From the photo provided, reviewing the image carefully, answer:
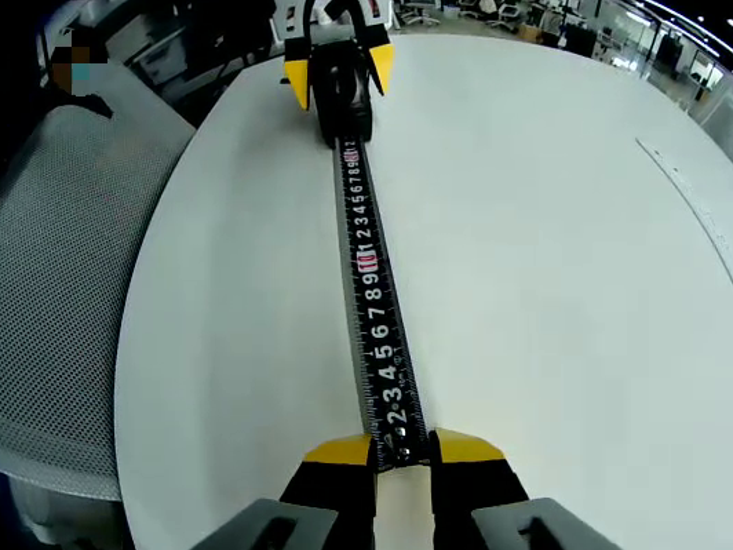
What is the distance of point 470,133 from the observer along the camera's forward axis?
0.232 m

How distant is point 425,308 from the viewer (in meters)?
0.153

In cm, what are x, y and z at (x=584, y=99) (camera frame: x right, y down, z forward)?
(31.3, -27.4, 28.5)

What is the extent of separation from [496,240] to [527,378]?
86 mm

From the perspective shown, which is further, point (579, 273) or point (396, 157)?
point (396, 157)

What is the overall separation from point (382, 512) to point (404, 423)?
0.161 feet

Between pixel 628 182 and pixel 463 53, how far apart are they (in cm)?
36.0

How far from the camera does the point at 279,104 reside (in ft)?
1.031

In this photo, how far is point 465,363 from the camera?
0.440ft

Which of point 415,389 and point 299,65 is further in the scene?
point 299,65

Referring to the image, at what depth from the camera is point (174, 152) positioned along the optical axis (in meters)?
0.307

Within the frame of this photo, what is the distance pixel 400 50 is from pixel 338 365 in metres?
0.508

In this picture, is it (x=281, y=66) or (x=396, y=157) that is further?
(x=281, y=66)

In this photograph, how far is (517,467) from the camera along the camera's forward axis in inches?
4.05

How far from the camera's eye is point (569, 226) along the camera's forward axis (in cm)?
16.9

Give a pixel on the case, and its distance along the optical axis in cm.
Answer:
(339, 86), 19.5 cm

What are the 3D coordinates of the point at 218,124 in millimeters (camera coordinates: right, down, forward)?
(-202, -203, 319)

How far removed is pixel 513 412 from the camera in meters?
0.117
